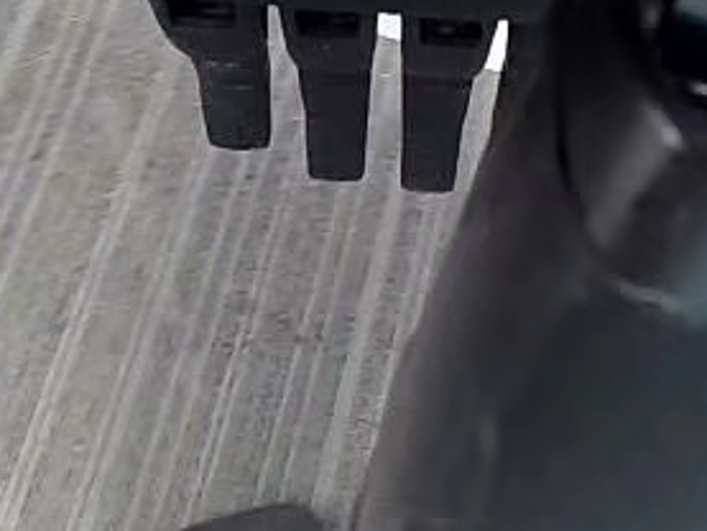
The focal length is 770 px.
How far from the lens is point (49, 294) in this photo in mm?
612

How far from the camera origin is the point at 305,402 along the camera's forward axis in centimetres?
60.7

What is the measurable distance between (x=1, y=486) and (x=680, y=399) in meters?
0.614

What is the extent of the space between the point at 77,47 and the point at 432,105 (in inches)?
22.89

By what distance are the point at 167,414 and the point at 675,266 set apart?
58.2cm

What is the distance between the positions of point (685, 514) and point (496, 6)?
51 millimetres

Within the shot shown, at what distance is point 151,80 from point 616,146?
63.1 cm

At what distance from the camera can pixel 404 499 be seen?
0.075 meters

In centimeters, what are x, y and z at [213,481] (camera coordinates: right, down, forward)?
(-9.8, 15.2, 59.7)

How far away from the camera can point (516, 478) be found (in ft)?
0.215

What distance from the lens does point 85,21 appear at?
2.112ft

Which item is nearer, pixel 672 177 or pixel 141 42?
pixel 672 177

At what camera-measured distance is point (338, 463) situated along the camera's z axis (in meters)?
0.604

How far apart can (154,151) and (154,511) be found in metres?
0.265

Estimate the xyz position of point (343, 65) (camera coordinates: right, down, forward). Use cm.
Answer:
(-0.2, -3.3, 12.7)

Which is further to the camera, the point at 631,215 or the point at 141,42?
the point at 141,42

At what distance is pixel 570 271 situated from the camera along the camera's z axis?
54 millimetres

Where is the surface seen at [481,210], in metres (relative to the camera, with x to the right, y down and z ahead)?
(0.011, -0.005, 0.063)

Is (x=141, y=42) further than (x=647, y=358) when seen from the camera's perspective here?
Yes

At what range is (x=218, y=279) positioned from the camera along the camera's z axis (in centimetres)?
61.5

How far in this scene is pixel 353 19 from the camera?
10.8cm
